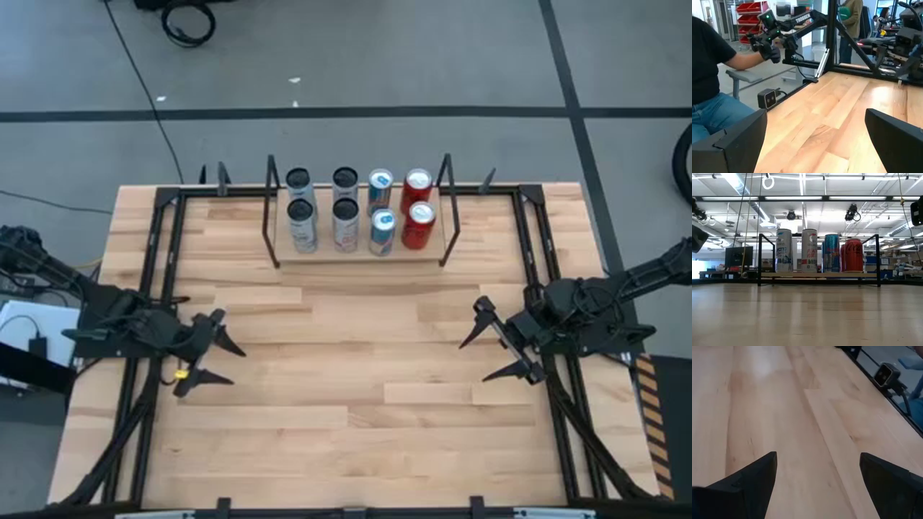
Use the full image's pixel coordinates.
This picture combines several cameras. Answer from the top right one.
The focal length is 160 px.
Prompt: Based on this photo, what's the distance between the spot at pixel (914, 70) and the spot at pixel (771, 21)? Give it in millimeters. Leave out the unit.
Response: 666

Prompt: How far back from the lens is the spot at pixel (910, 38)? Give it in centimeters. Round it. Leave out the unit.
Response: 48

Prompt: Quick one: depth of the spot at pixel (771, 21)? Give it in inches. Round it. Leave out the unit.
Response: 33

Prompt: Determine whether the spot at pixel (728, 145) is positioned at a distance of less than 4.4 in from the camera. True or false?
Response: True

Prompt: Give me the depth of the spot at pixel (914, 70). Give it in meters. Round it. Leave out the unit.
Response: 0.50

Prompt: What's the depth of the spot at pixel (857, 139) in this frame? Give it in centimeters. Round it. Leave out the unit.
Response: 35

